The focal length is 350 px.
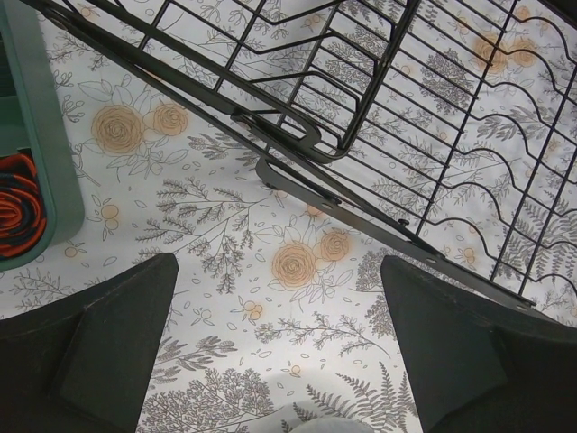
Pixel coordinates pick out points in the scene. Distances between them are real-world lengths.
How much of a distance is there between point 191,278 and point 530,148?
36.1 cm

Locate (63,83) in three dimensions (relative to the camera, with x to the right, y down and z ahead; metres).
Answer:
(-0.168, -0.105, 0.270)

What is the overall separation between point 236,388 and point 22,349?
267 mm

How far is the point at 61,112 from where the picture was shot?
267 mm

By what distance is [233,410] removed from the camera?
30.1 cm

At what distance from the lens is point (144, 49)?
281 millimetres

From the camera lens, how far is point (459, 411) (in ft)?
0.286

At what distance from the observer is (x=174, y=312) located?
0.290 meters

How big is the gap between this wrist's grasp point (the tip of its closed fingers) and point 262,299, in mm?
164

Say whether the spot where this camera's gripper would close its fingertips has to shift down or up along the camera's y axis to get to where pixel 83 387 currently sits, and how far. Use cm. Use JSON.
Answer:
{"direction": "down", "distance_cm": 2.2}

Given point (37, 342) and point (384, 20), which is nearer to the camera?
point (37, 342)

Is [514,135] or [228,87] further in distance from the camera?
[514,135]

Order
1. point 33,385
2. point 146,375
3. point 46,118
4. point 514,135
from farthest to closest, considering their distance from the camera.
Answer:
point 514,135 → point 46,118 → point 146,375 → point 33,385

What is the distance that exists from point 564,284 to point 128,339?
1.450ft

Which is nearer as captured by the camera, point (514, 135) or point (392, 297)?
point (392, 297)

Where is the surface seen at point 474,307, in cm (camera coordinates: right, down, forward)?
(4.9, 2.2, 8.9)

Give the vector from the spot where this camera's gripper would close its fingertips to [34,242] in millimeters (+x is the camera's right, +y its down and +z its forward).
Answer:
(-142, -5, 53)

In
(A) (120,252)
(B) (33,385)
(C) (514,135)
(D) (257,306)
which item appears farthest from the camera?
(C) (514,135)

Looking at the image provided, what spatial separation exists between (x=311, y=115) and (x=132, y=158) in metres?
0.154

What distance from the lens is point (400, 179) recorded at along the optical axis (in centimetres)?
33.1

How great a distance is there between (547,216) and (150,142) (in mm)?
399

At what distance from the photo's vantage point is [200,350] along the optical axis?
0.295 metres

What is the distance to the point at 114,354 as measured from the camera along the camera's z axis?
9.7 cm

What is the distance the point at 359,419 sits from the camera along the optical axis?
1.070ft

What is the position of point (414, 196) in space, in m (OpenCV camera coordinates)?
(0.126, -0.022, 0.334)

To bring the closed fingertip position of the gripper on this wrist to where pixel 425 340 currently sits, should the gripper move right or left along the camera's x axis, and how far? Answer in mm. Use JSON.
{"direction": "right", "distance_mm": 45}

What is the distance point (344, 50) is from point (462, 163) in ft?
0.519
